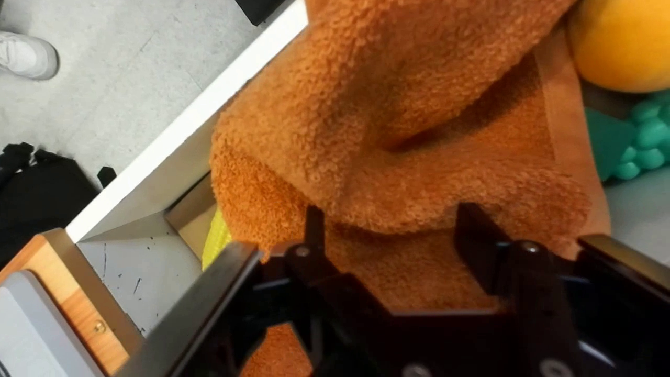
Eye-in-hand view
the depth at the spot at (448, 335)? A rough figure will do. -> The camera depth at the spot at (448, 335) is 85 millimeters.
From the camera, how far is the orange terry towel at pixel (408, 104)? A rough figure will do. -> Relative to the camera, the orange terry towel at pixel (408, 104) sits at a depth of 152 millimeters.
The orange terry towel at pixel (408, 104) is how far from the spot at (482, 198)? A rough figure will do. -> Straight-line distance, the spot at (482, 198) to the orange terry towel at pixel (408, 104): 46 millimeters.
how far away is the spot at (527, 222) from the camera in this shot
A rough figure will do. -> The z-distance from the camera to the spot at (527, 222) is 145 millimeters.
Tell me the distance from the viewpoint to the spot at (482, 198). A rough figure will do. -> Relative to the camera, the spot at (482, 198) sits at a depth of 146 millimeters.
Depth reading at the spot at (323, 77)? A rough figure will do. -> The distance between the lens and the spot at (323, 77) is 131 millimeters.
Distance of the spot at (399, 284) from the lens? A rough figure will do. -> Measured from the camera, the spot at (399, 284) is 162 millimeters away.
